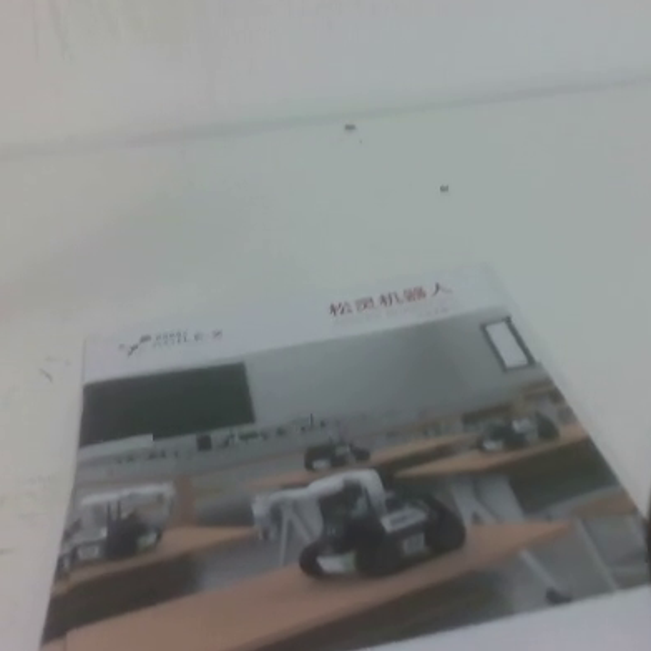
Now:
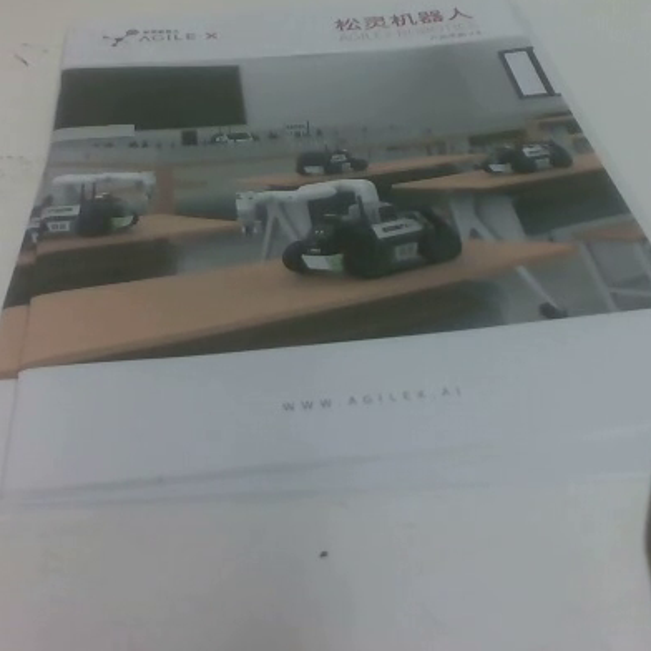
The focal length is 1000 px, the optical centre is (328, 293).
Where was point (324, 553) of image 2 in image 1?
out of view
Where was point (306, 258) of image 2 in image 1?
[321, 560]
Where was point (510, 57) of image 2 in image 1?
[491, 329]
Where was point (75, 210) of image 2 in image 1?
[103, 532]
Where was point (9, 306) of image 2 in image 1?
[46, 643]
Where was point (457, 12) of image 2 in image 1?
[438, 287]
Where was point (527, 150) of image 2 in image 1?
[516, 424]
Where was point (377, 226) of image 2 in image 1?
[385, 519]
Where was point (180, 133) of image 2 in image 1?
[195, 439]
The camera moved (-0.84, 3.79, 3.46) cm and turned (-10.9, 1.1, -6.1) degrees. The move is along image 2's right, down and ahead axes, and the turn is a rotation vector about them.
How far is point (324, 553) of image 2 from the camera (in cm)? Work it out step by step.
Match in image 1: out of view, so can't triangulate
Depth by eye ~ 25.8 cm
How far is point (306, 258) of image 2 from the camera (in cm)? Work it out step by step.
Match in image 1: (321, 560)
Lens distortion: small
Without the rotation = (321, 560) rotated by (10.9, -1.1, 6.1) degrees = (285, 361)
Parallax in y = 361 - 258 = 103 px
Pixels from centre = 361 - 293 = 68 px
Depth = (focal length * move down - pixels from centre * move ahead) / parallax = (1000 * 3.79 - 68 * 3.46) / 103 = (3790 - 235.28) / 103 = 3554.72 / 103 = 34.5 cm
